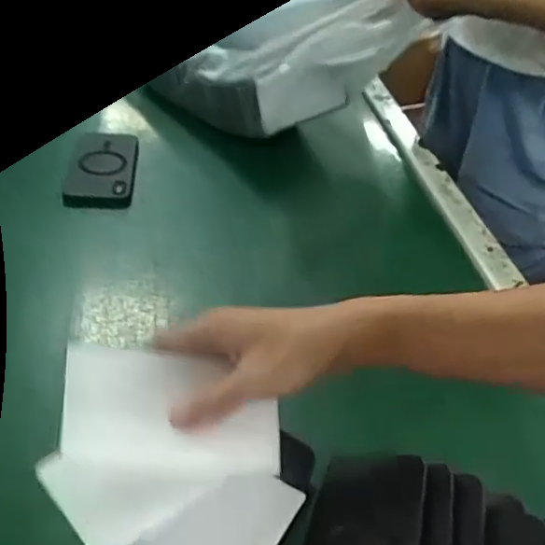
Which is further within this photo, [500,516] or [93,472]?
[500,516]

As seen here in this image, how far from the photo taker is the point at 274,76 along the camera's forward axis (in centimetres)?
63.4

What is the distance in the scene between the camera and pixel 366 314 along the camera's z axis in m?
0.325

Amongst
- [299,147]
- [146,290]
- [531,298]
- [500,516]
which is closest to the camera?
[531,298]

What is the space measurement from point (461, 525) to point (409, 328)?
0.132 meters

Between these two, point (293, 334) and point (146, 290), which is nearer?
point (293, 334)

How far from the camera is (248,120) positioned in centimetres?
71.2

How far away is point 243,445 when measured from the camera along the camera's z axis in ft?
1.103

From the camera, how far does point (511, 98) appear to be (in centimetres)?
68.5

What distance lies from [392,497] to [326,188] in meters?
0.587

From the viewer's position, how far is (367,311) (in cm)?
32.7

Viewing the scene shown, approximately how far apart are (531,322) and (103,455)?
254 millimetres

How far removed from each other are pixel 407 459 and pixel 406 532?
0.046 m

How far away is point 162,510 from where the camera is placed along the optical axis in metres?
0.323

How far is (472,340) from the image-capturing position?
32.1 cm

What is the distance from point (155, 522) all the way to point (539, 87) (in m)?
0.632

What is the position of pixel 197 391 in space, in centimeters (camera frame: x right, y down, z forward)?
(-4.5, 7.1, 33.7)

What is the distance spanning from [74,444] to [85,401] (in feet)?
0.080

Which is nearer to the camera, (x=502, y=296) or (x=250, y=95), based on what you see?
(x=502, y=296)

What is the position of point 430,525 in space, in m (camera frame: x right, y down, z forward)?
(0.097, 0.155, 0.343)

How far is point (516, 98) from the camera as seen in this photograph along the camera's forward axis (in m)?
0.682

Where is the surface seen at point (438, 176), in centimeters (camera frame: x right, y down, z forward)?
(22.2, -12.8, 75.2)

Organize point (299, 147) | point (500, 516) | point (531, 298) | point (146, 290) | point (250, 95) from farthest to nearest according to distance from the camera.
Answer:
point (299, 147) > point (250, 95) > point (146, 290) > point (500, 516) > point (531, 298)
